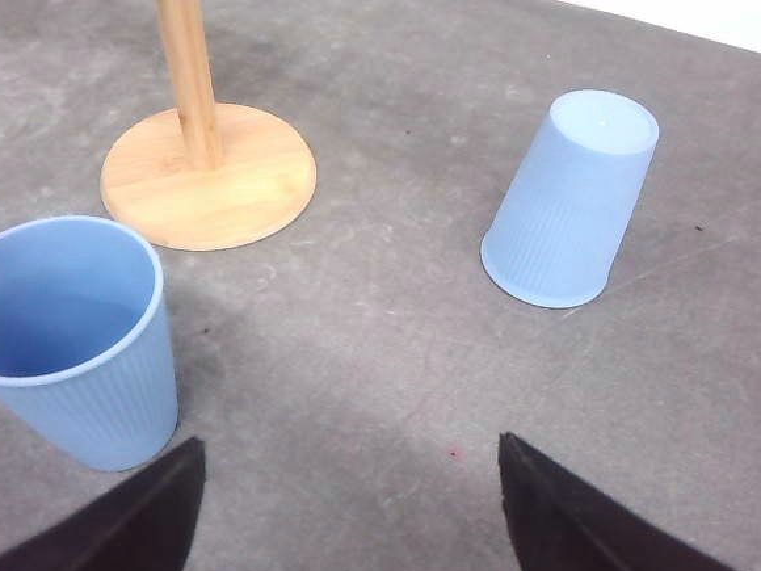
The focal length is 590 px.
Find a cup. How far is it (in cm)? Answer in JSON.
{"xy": [50, 314], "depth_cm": 27.7}
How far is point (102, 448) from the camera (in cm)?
26.9
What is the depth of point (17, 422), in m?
0.31
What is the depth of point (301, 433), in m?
0.31
